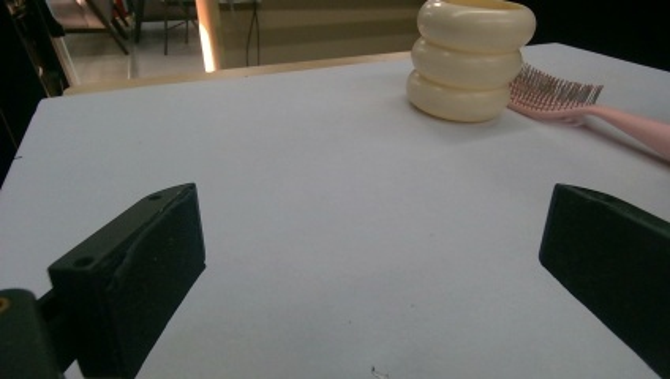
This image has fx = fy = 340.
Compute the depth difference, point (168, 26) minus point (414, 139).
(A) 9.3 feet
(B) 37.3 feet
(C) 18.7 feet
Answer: (A)
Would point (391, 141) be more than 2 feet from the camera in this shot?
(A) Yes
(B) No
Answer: (B)
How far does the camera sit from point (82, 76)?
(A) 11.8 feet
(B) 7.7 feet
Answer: (B)
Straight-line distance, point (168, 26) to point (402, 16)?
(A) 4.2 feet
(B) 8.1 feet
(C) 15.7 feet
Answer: (B)
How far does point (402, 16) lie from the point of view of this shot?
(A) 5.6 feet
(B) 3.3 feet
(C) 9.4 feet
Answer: (A)
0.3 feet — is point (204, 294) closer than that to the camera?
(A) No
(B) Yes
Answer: (A)
